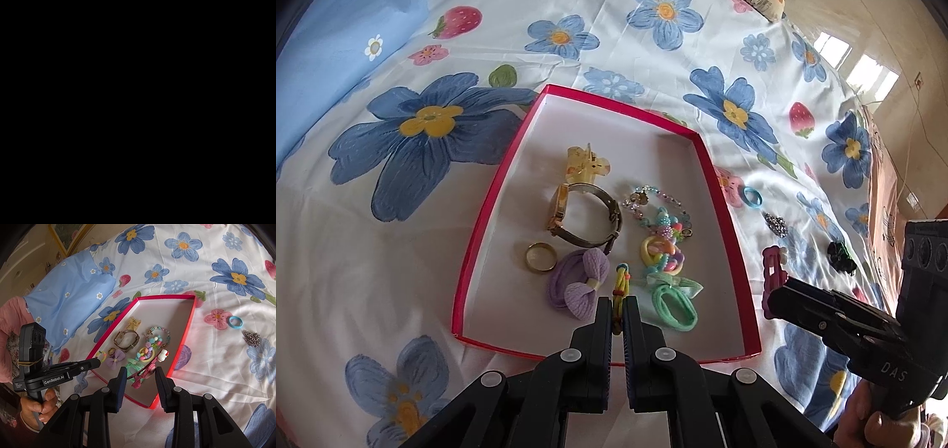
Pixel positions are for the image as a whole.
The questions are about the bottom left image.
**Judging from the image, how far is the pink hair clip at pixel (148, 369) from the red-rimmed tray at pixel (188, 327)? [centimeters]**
~13.1 centimeters.

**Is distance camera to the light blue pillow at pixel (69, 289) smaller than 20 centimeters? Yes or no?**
No.

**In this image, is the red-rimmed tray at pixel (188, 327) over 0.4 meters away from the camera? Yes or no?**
No.

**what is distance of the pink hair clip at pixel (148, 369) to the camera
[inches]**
~4.8 inches.

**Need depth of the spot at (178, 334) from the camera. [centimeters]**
~21.2 centimeters.

